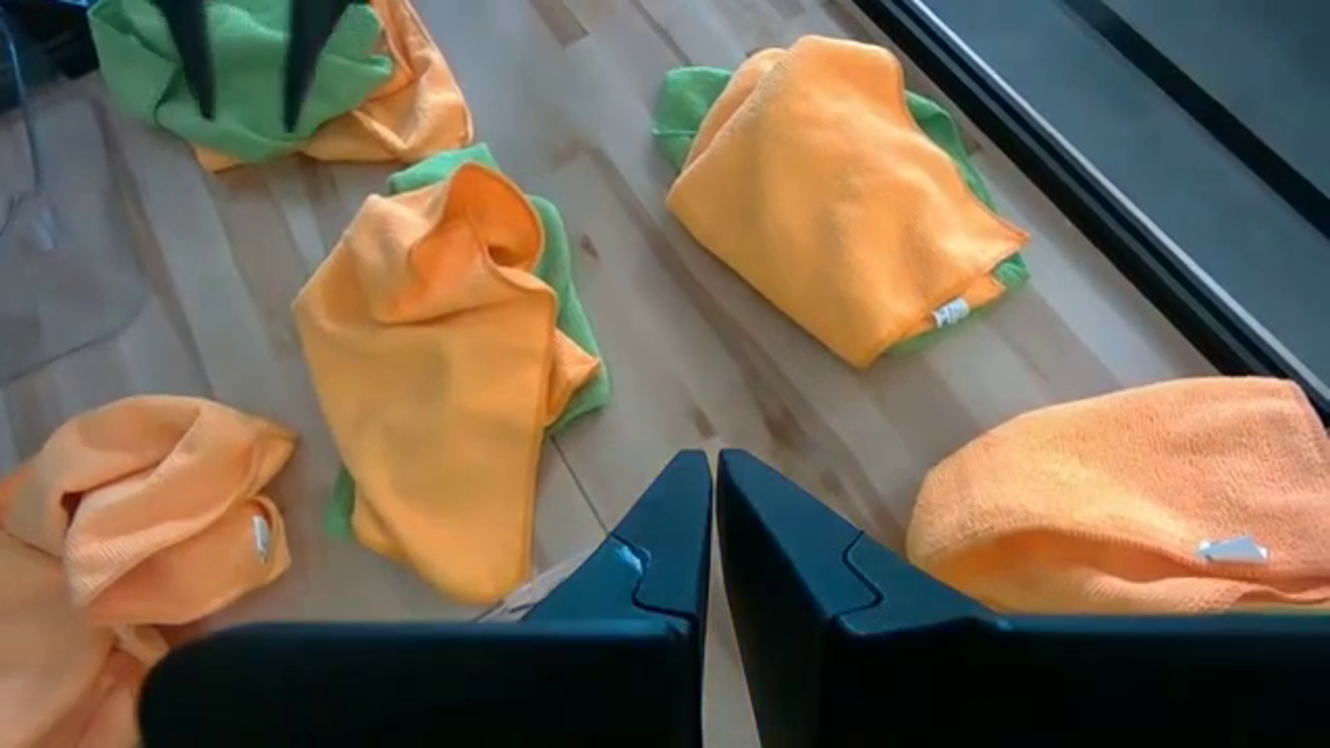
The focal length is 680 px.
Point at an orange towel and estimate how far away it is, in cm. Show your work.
Pixel: (449, 372)
Edges: (405, 194), (514, 586)
Size in the image = √((514 - 405)² + (586 - 194)²) = 407 px
Actual size ≈ 22.9 cm
Distance from the camera = focal length · actual size / size in the image = 680 · 22.9 / 407 = 38.3 cm
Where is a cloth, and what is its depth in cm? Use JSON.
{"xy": [819, 196], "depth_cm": 38.6}
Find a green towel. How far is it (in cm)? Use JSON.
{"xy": [246, 134], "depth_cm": 48.5}
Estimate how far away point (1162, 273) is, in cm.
41.2
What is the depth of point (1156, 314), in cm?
41.5
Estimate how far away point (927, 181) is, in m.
0.407
